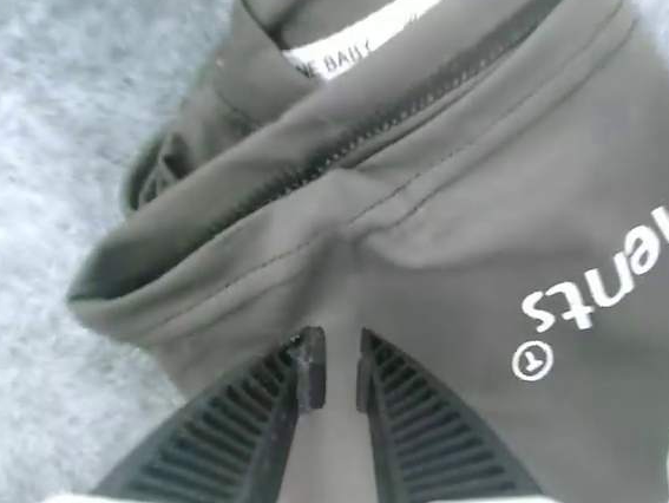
ok so point 267,96 and point 184,66, which one is further away from the camera in this shot
[a] point 267,96
[b] point 184,66
=> [b]
Judging from the image, how far is point 647,54 from point 21,492?
[a] 12.4 centimeters
[b] 22.9 centimeters
=> [b]
I want to know how far point 83,169 is from the camera.
[a] 15.3 centimeters
[b] 26.2 centimeters
=> [a]
What's the camera's distance to point 647,54?
[a] 46.0 centimeters
[b] 24.8 centimeters
[c] 7.2 centimeters
[d] 13.4 centimeters
=> [d]
What distance separates point 187,415 from the camera?
[a] 9.8 centimeters
[b] 7.0 centimeters
=> [a]
